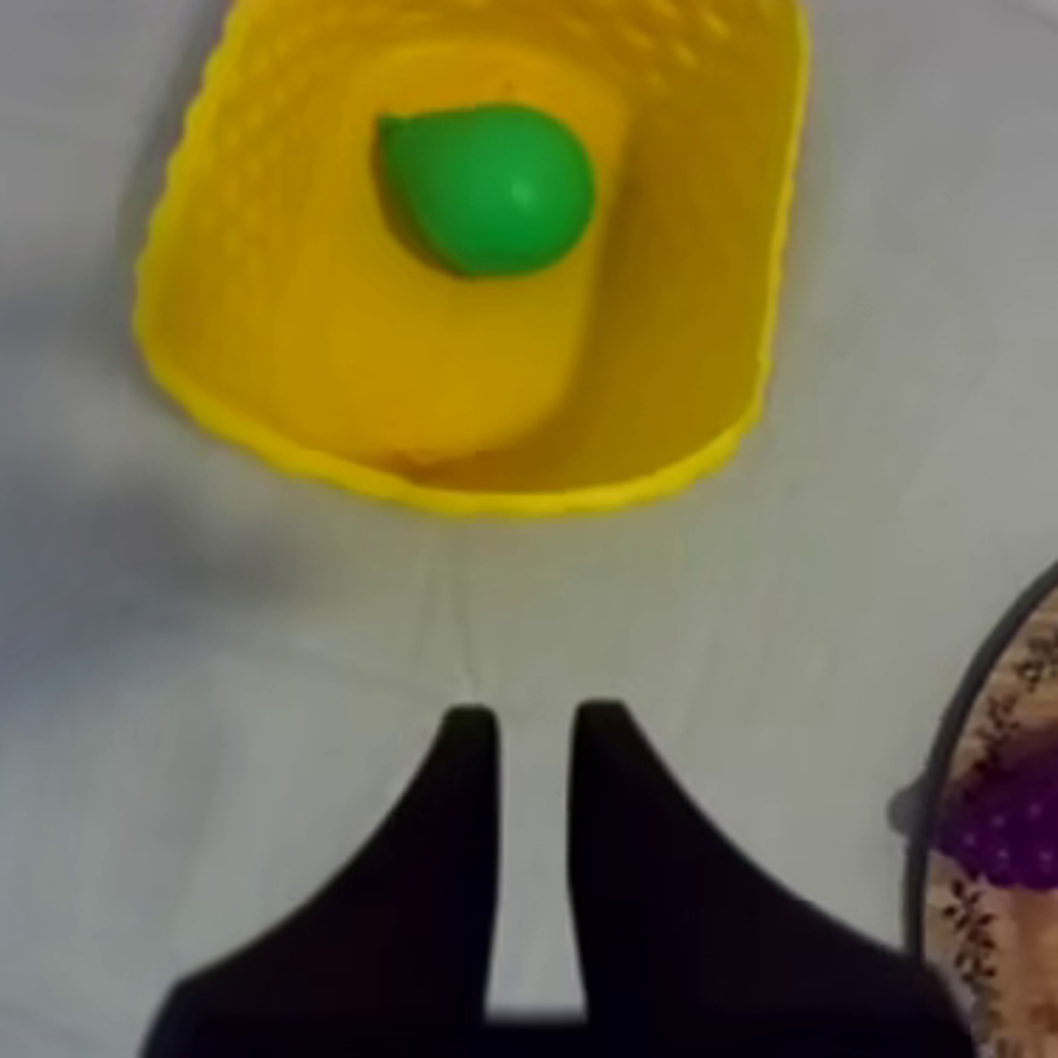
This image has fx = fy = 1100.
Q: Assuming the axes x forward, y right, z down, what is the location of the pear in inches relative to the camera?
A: [14.6, -0.5, -5.2]
